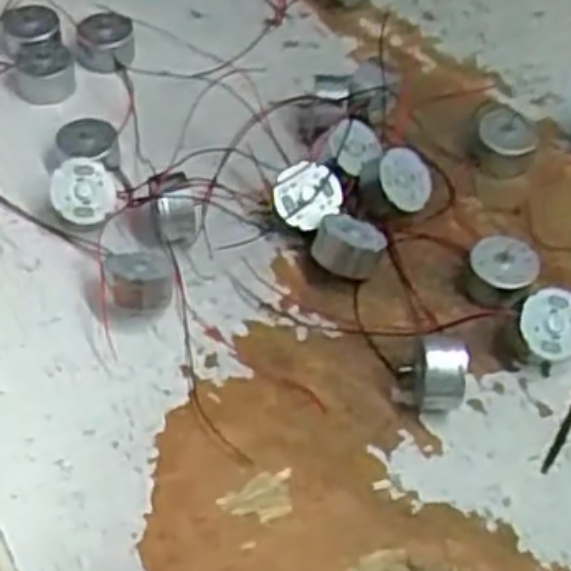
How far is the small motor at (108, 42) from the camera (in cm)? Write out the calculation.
Edge pixels: (104, 11), (104, 74)
True size: about 2.6 cm
Size in pixels = 74 - 11 = 63 px
Focal length: about 950 px
Depth = focal length * true size / size in pixels = 950 * 2.6 / 63 = 39.2 cm
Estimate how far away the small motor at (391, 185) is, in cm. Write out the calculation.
Edge pixels: (358, 181), (433, 181)
True size: about 2.8 cm
Size in pixels = 433 - 358 = 75 px
Depth = focal length * true size / size in pixels = 950 * 2.8 / 75 = 35.5 cm
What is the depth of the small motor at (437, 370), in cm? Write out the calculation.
Edge pixels: (432, 335), (432, 414)
True size: about 2.5 cm
Size in pixels = 414 - 335 = 79 px
Depth = focal length * true size / size in pixels = 950 * 2.5 / 79 = 30.1 cm
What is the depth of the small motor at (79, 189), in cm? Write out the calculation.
Edge pixels: (83, 157), (83, 230)
True size: about 2.7 cm
Size in pixels = 230 - 157 = 73 px
Depth = focal length * true size / size in pixels = 950 * 2.7 / 73 = 35.1 cm
